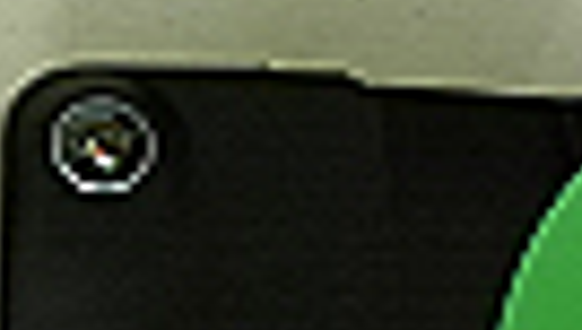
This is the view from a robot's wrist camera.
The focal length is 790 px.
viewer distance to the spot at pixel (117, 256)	452 mm.
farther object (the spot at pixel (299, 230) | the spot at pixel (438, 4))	The spot at pixel (438, 4).
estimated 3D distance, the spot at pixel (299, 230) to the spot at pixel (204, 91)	102 mm.
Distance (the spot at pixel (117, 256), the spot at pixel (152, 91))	99 mm.
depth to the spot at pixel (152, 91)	480 mm.
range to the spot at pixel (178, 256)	457 mm.
